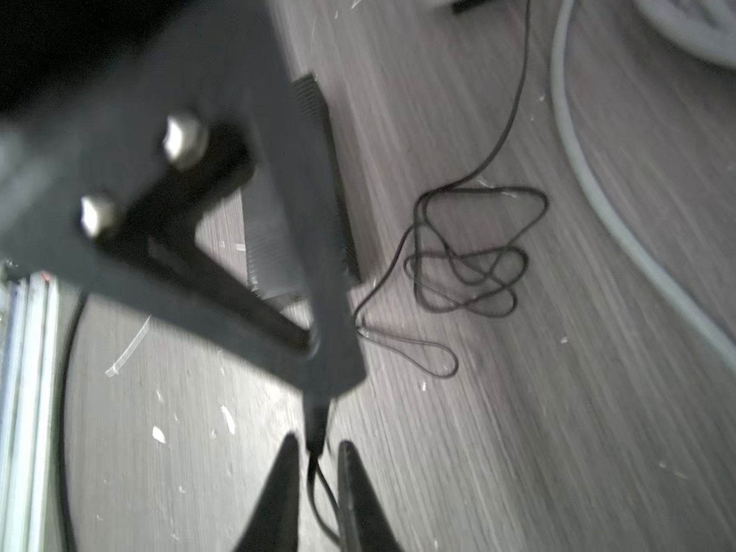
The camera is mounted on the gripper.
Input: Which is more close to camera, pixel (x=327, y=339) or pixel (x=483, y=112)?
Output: pixel (x=327, y=339)
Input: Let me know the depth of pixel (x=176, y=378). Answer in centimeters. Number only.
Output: 21.0
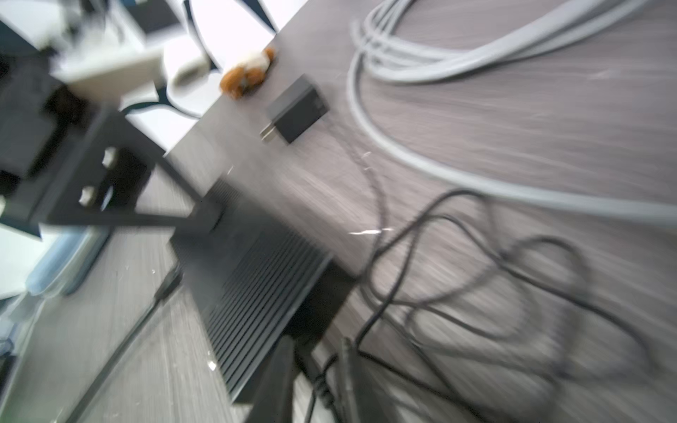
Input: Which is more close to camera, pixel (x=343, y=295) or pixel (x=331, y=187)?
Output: pixel (x=343, y=295)
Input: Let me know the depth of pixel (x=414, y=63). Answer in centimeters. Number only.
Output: 16.3
